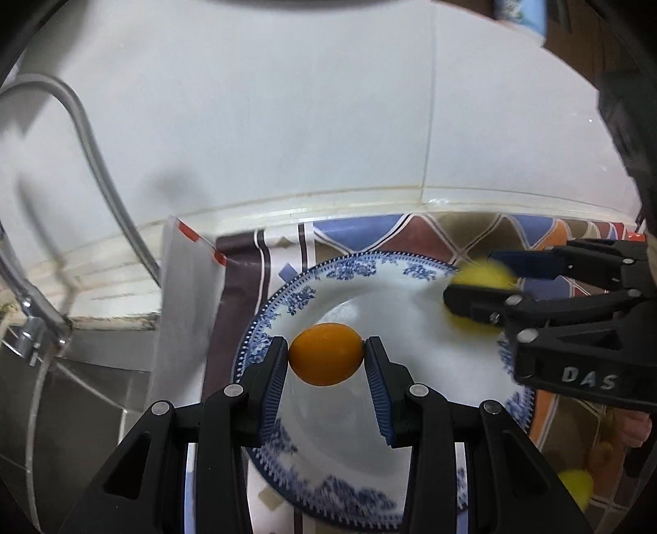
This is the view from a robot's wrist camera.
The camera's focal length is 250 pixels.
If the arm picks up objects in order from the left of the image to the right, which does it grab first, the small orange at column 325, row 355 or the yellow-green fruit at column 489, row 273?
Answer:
The small orange
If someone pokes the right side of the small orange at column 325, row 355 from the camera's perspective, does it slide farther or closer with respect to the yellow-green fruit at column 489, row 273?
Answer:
Farther
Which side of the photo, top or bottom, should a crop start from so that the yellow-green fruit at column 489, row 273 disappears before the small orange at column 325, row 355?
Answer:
Top
